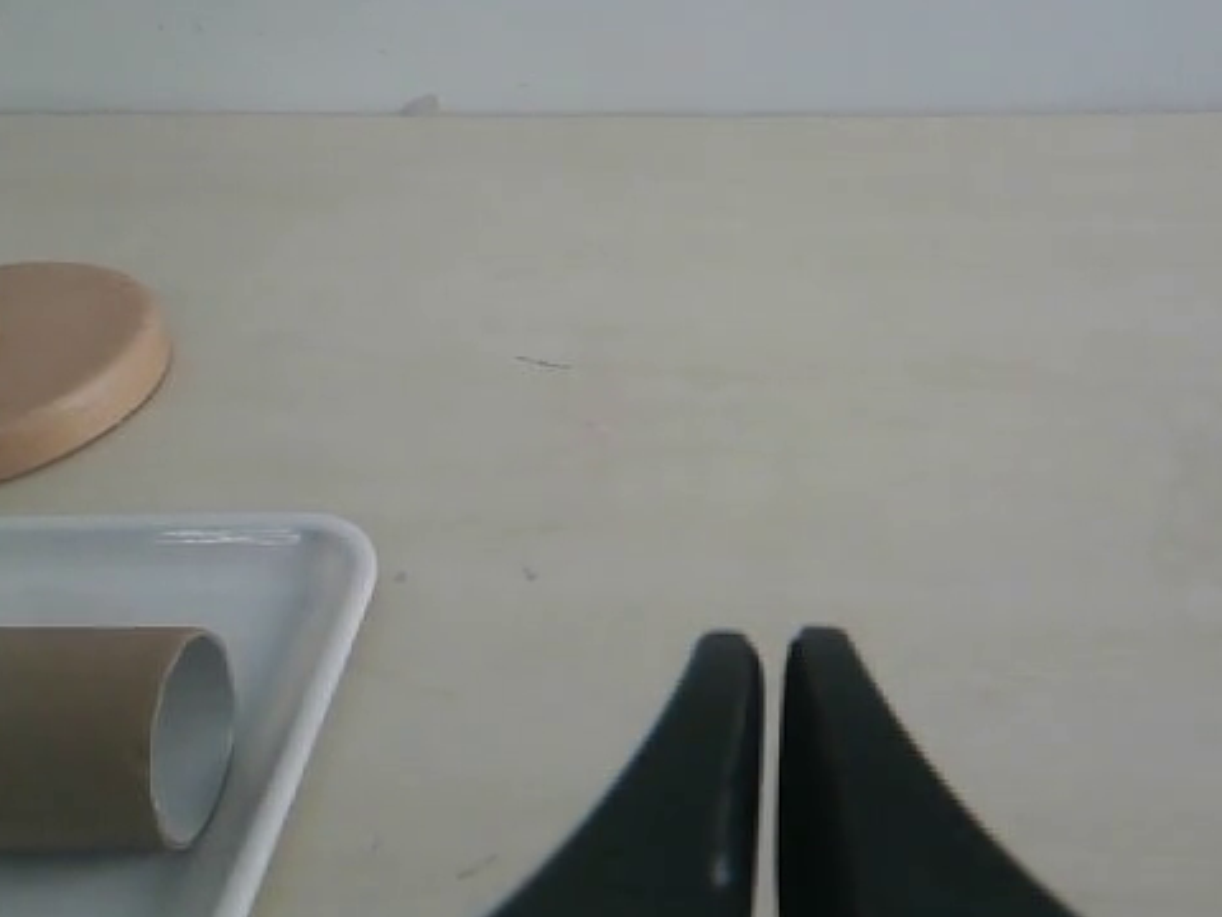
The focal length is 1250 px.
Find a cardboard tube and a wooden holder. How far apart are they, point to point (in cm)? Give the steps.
Cardboard tube: at (100, 724), depth ≈ 28.6 cm
Wooden holder: at (70, 342), depth ≈ 46.2 cm
Gap in the image plane ≈ 14.1 cm
Depth gap = 46.2 − 28.6 = 17.6 cm
Distance = √(gap in the image plane² + depth gap²) = √(14.1² + 17.6²) = 22.6 cm
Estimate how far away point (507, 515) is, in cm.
41.1
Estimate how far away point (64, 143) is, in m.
0.66
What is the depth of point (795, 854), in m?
0.10
